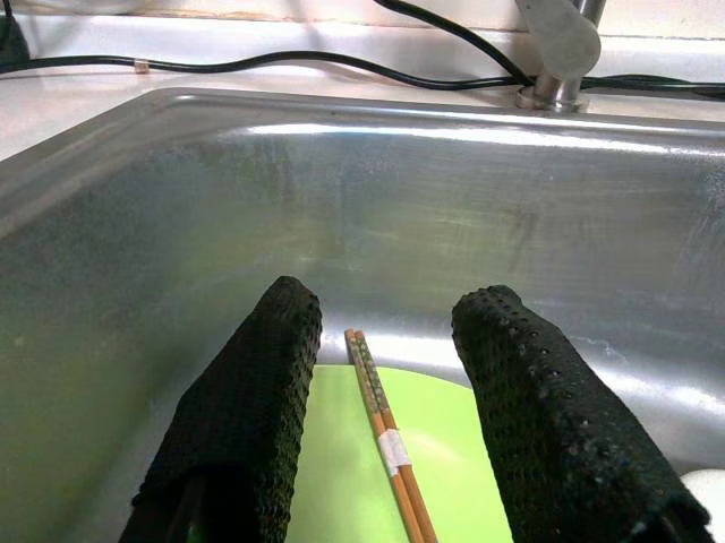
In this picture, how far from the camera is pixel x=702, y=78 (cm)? Approx. 31.6 centimetres.
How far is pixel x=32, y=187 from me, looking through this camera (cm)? Approx. 19.5 centimetres.
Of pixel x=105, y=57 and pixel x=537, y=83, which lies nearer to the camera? Pixel x=537, y=83.
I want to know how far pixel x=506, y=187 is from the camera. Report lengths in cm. Approx. 28.0 centimetres.
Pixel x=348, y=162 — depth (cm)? Approx. 28.0 centimetres.
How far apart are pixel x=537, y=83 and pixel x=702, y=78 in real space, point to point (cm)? Approx. 13.4 centimetres.
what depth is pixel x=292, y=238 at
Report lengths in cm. Approx. 29.4 centimetres.
